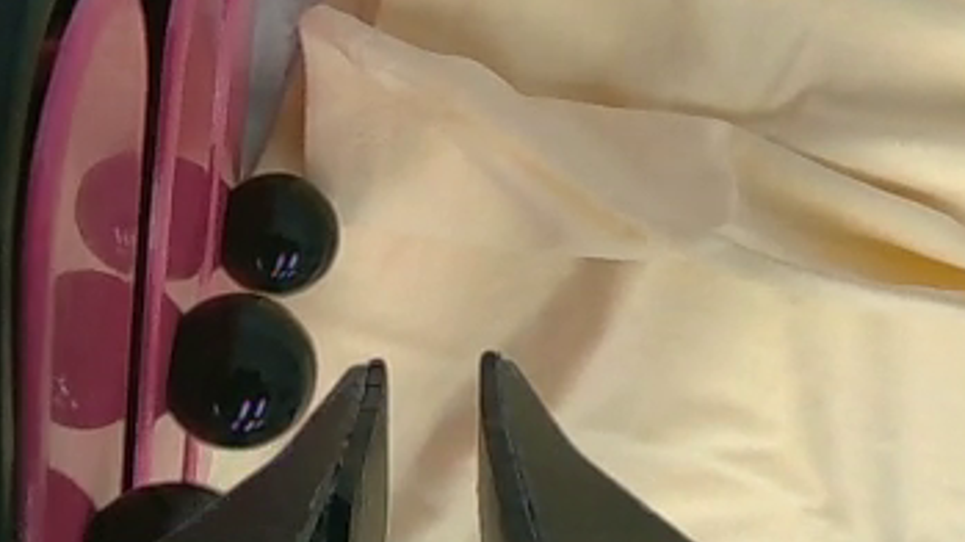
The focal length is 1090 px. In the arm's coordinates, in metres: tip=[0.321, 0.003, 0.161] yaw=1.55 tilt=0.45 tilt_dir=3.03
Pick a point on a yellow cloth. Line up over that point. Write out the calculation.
Yellow cloth: at (877, 219)
Where the gripper would land: (413, 113)
Gap right in the image ≈ 0.122 m
Gap up in the image ≈ -0.033 m
Image right, in the arm's axes = (cos(yaw), sin(yaw)) = (cos(1.55), sin(1.55)) = (0.021, 1.000)
Image up, in the arm's axes = (-sin(yaw), cos(yaw)) = (-1.000, 0.021)
Move = gap right × image right + gap up × image up = 0.122 × (0.021, 1.000) + (-0.033) × (-1.000, 0.021) = (0.036, 0.121) m
Target = tip + move = (0.321, 0.003) + (0.036, 0.121) = (0.357, 0.124) m
Distance to move = √(0.036² + 0.121²) = 0.126 m
Lined up before the move (within 0.02 m)? 0.126 ≥ 0.02, so no
